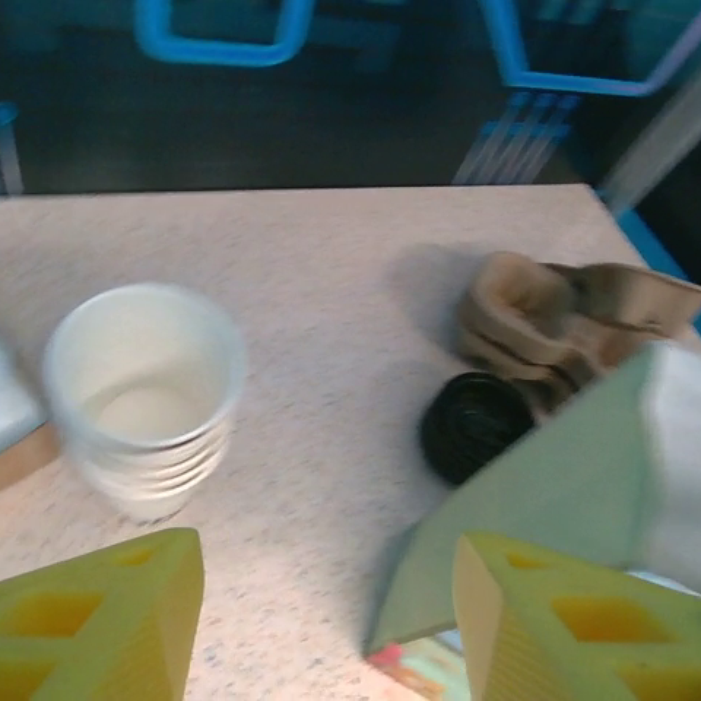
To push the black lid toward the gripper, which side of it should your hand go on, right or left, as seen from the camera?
right
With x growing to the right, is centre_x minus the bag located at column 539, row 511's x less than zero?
yes
